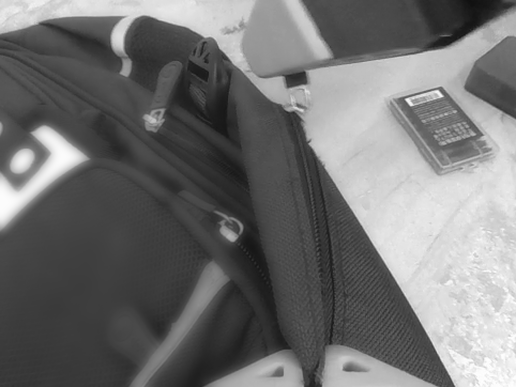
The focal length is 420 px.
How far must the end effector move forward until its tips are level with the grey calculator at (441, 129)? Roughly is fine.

286 mm

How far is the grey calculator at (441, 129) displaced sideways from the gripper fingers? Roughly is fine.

right: 107 mm

